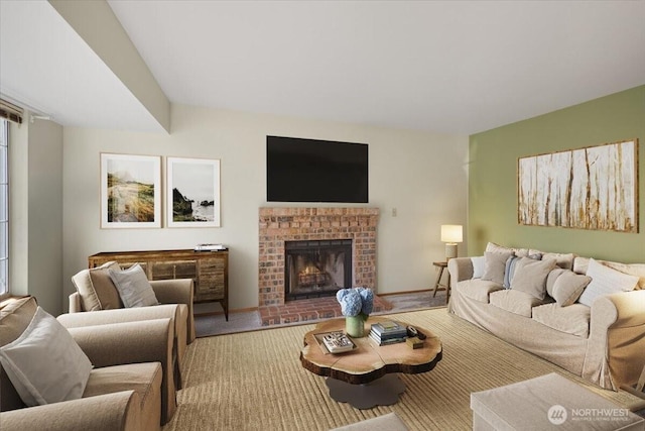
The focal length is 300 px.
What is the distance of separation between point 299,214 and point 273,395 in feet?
7.82

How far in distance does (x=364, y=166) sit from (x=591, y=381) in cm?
337

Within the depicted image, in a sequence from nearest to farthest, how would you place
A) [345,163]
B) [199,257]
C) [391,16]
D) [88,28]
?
[88,28] < [391,16] < [199,257] < [345,163]

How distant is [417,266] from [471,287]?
140 cm

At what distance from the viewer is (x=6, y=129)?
8.87 feet

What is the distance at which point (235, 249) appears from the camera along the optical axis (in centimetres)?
397

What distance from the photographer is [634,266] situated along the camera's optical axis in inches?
109

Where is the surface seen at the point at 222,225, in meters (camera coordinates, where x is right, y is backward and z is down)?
(-1.32, -3.92, 0.13)

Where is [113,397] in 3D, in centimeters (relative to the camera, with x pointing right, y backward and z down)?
(-81, -116, 70)

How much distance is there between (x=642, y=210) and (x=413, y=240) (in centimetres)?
258

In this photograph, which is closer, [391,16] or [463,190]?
[391,16]

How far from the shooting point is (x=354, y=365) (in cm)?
187

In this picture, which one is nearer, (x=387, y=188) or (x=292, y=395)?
(x=292, y=395)

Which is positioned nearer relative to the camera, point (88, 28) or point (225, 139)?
point (88, 28)

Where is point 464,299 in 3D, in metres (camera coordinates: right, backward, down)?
(1.71, -3.60, 1.01)

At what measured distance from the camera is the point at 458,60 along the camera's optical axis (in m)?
2.58

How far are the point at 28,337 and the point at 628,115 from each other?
204 inches

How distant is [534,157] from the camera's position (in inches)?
161

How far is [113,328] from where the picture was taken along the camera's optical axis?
1785 millimetres

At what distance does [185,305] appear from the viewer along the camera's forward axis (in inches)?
108

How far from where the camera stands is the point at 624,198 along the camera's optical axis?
10.4ft

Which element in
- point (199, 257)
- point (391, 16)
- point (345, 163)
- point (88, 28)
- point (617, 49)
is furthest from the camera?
point (345, 163)

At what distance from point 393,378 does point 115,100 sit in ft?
10.7
